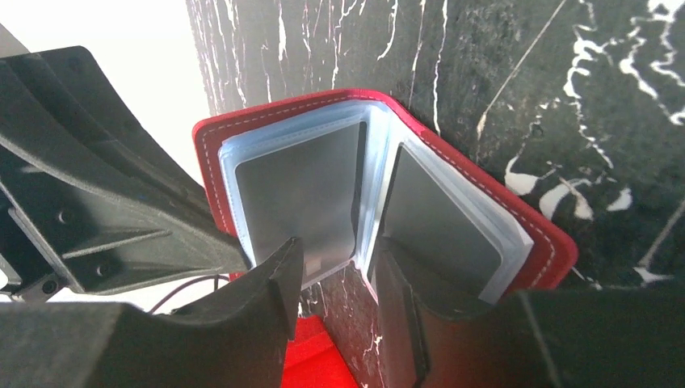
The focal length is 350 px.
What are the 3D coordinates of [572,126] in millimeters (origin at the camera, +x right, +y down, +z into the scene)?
(51, -16, 78)

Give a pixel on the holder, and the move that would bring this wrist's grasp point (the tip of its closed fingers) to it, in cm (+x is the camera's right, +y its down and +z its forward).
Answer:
[549, 250], offset (5.2, -0.6, -6.5)

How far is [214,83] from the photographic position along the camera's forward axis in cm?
46.4

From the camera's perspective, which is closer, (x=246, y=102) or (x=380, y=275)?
(x=380, y=275)

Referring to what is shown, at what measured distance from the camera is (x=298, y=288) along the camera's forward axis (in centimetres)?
13.0

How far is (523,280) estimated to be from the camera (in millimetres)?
91

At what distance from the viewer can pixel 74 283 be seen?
6.05 inches

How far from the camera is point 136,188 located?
0.461 feet

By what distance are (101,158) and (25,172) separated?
0.084 feet

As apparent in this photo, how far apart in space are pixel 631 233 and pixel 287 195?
0.343 feet

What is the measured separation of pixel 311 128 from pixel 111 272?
0.391 feet

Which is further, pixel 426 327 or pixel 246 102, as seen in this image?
pixel 246 102

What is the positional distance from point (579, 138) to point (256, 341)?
0.08 m

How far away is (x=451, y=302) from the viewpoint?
7.4 cm

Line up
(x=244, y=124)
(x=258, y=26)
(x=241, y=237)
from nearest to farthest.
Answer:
1. (x=244, y=124)
2. (x=241, y=237)
3. (x=258, y=26)

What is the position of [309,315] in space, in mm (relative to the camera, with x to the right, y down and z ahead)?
(-33, 115, 342)

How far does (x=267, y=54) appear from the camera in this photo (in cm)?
24.6

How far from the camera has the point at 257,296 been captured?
0.08 metres
